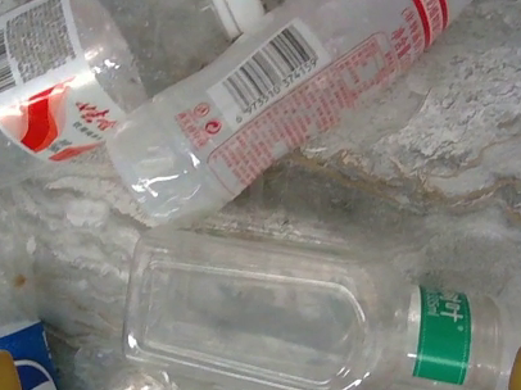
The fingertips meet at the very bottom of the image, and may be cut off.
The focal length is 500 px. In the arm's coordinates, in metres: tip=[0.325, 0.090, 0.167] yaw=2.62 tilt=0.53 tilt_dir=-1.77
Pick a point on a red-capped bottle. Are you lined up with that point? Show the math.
Red-capped bottle: pixel (324, 81)
Going straight down, the gripper lands at: (313, 290)
Gap right in the picture: about 0.007 m
Gap up in the picture: about 0.078 m
Picture right, in the arm's axes = (cos(yaw), sin(yaw)) = (cos(2.62), sin(2.62)) = (-0.867, 0.498)
Picture up, in the arm's axes = (-sin(yaw), cos(yaw)) = (-0.498, -0.867)
Move = gap right * picture right + gap up * picture up = 0.007 * (-0.867, 0.498) + 0.078 * (-0.498, -0.867) = (-0.045, -0.064) m
Target = tip + move = (0.325, 0.090) + (-0.045, -0.064) = (0.280, 0.026) m
Distance to move = sqrt((-0.045)^2 + (-0.064)^2) = 0.078 m
Lined up (within 0.02 m)? 0.078 >= 0.02, so no
